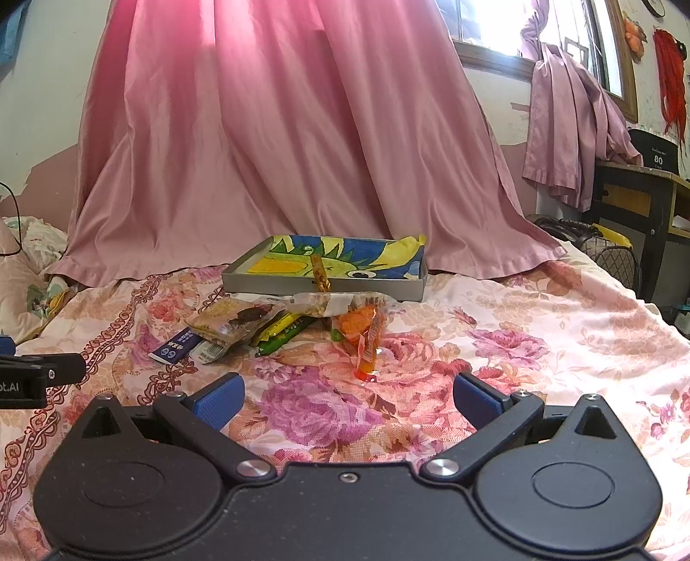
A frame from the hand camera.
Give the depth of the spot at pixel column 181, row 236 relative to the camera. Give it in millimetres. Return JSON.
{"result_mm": 731}

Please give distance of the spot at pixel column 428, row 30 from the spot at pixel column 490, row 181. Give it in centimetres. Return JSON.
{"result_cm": 40.2}

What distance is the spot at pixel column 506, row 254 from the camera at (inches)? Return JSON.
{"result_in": 23.4}

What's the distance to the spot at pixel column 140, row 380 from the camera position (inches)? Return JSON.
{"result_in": 12.2}

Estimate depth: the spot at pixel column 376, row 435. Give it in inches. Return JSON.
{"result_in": 10.5}

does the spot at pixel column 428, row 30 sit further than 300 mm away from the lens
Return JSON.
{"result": true}

